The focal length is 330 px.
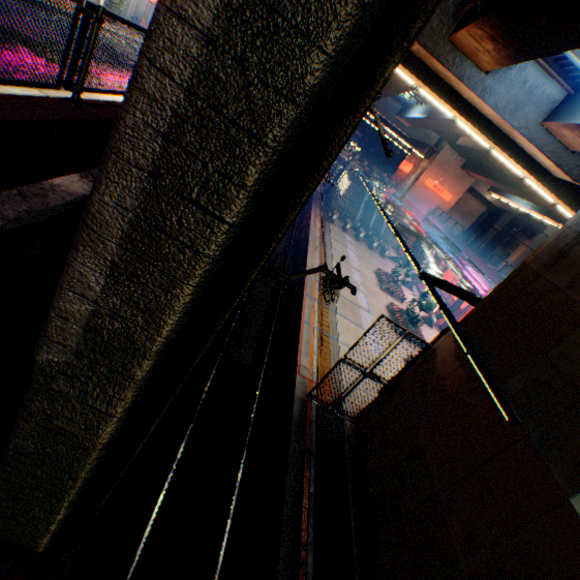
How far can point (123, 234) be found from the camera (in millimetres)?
3266

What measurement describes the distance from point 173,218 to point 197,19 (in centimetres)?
155

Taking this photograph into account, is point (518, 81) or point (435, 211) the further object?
point (435, 211)

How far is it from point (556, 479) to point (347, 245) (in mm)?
30499

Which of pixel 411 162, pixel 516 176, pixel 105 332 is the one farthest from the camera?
pixel 411 162

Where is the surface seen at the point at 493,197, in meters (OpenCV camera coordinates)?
(28.83, -13.00, 45.18)

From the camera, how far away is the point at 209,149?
2.83m

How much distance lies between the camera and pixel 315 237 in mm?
31704

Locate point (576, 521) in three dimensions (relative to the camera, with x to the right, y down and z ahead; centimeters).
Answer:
(548, 443, 615)

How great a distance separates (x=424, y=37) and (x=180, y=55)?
14388 millimetres

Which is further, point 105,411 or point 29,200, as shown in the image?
point 105,411

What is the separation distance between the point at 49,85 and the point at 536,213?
1669 inches

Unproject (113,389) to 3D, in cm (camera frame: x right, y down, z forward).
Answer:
(-220, 124, 428)

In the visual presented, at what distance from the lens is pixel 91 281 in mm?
3552

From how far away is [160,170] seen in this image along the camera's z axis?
9.66 feet

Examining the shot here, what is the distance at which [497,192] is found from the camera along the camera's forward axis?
42179 mm

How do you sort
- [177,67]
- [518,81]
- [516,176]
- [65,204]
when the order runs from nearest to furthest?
[177,67], [65,204], [518,81], [516,176]

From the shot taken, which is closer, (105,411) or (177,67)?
(177,67)

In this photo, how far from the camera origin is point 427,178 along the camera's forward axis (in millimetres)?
44354

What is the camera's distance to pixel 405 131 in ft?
139

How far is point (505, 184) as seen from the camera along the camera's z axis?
3253 centimetres

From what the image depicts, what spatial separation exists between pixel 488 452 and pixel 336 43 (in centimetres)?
971

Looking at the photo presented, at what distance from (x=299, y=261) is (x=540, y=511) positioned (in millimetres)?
22232
